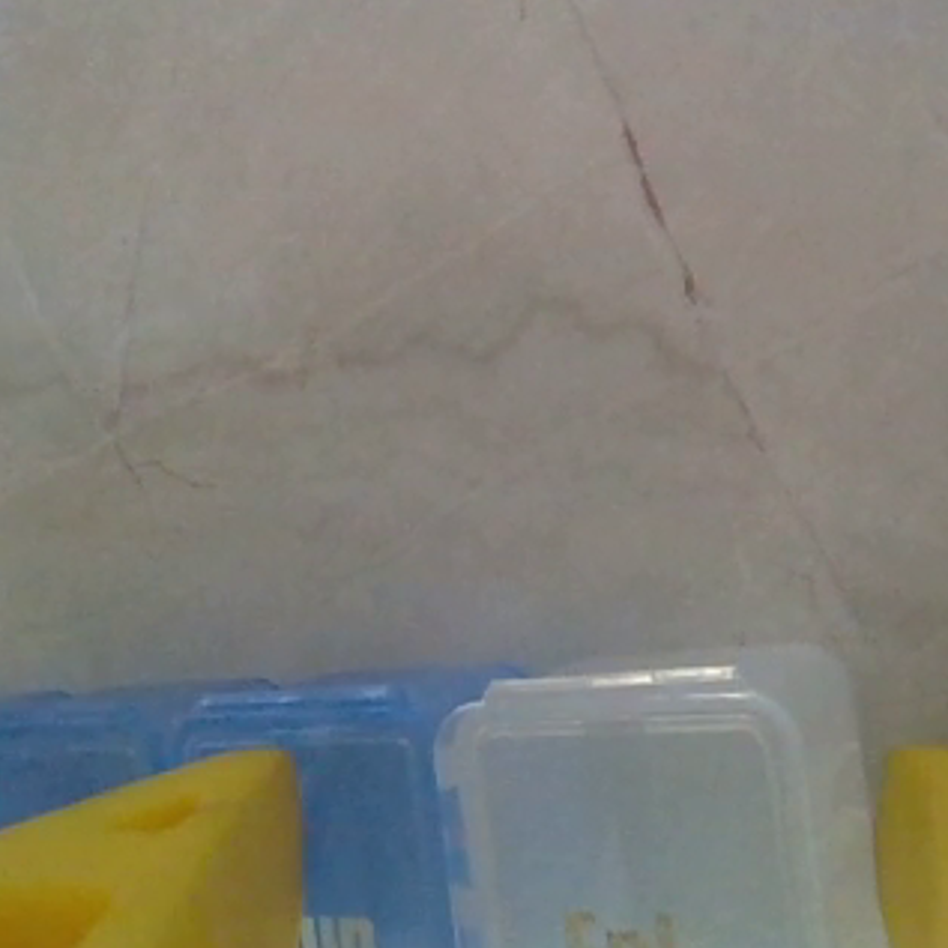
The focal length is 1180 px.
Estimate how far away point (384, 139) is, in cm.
11.9
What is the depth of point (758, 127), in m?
0.10
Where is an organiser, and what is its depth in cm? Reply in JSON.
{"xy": [620, 907], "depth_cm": 8.8}
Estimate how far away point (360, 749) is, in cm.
9.1
